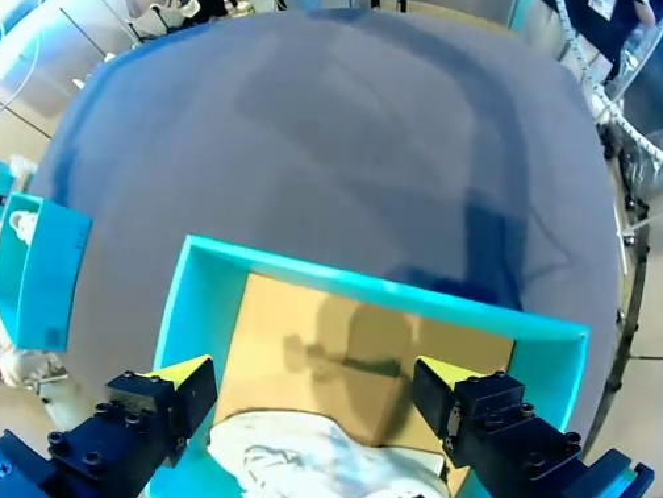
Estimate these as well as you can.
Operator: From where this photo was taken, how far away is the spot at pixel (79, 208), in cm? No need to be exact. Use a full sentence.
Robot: The camera is separated from the spot at pixel (79, 208) by 45cm.
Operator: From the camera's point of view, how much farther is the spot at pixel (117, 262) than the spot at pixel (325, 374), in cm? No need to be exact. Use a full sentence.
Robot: In this image, the spot at pixel (117, 262) is behind the spot at pixel (325, 374) by roughly 8cm.
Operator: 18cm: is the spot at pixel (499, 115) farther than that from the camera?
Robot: Yes.
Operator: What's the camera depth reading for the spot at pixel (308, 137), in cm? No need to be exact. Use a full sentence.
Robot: From where the picture was taken, the spot at pixel (308, 137) is about 40cm away.
